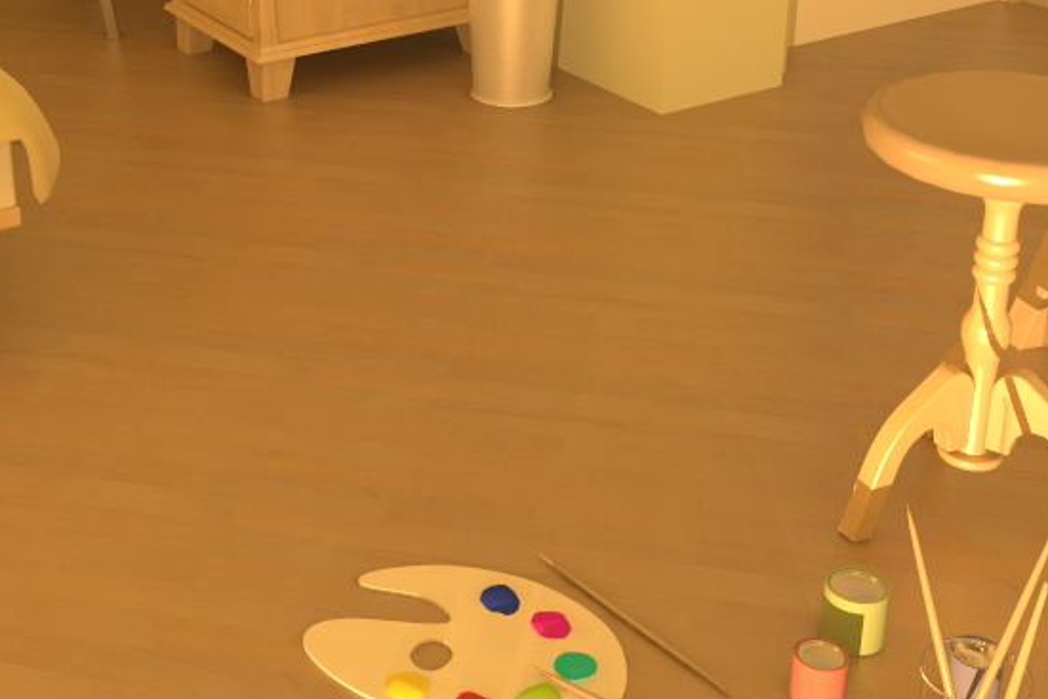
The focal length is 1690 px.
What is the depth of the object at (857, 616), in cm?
196.7
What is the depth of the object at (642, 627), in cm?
201.3
